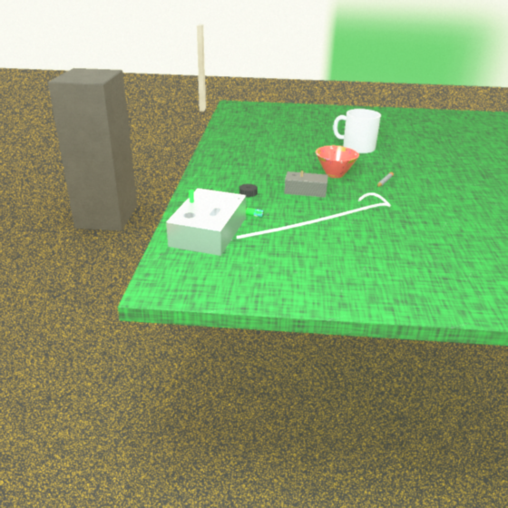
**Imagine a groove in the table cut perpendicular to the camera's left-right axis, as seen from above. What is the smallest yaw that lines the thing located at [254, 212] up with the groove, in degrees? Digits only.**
71

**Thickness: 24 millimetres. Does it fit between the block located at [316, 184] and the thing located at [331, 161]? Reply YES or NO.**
YES.

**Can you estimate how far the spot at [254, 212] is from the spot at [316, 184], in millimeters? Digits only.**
171

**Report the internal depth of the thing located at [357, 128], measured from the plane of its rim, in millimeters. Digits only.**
86

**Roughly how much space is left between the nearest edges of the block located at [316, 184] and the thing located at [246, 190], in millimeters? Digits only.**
60

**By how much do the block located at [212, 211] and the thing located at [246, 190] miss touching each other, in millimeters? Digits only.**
94

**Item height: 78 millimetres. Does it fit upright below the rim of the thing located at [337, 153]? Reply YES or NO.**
NO.

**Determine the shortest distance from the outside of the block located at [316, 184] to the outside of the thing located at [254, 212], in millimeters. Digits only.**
118

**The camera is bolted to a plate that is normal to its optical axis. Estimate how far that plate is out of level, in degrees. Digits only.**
59

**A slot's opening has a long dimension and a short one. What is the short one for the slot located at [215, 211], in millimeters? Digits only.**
15

